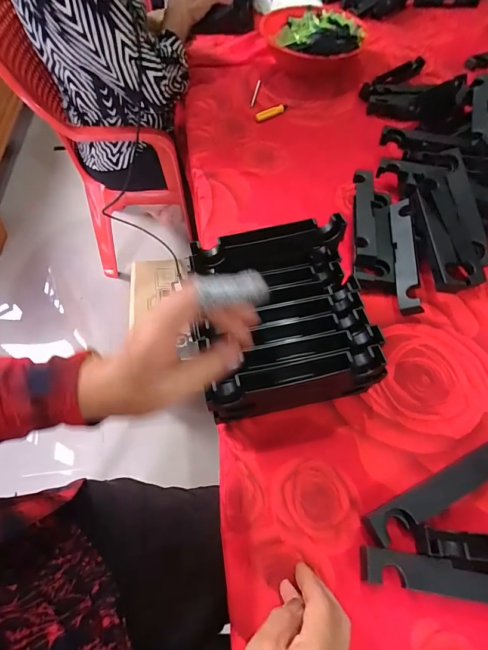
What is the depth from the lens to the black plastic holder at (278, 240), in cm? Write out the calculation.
Opposite edges: (191, 264), (344, 233)
True size across the line of sight ≈ 19.6 cm
Size in pixels = √((344 − 191)² + (264 − 233)²) = 156 px
Focal length ≈ 350 px
Distance from the camera = focal length × true size / size in pixels = 350 × 19.6 / 156 = 44.0 cm
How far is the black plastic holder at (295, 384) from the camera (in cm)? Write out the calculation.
Opposite edges: (206, 403), (386, 365)
True size across the line of sight ≈ 21.1 cm
Size in pixels = √((386 − 206)² + (403 − 365)²) = 184 px
Distance from the camera = focal length × true size / size in pixels = 350 × 21.1 / 184 = 40.1 cm
